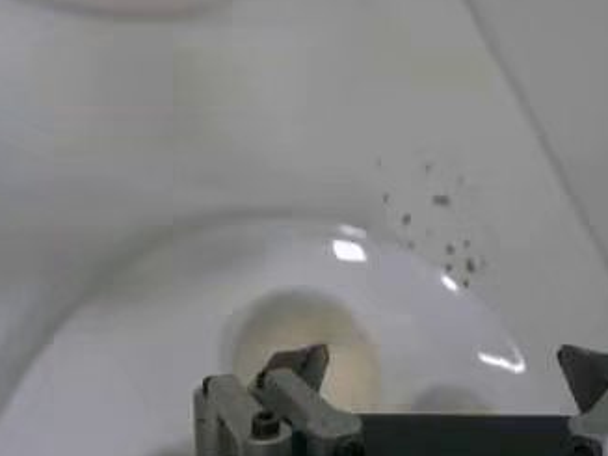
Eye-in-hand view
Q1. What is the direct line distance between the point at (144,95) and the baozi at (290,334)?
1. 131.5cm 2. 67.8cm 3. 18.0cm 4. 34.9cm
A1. 3.

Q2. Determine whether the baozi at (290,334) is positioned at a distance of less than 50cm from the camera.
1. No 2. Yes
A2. 2.

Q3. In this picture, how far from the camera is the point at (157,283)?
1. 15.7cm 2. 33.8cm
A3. 2.

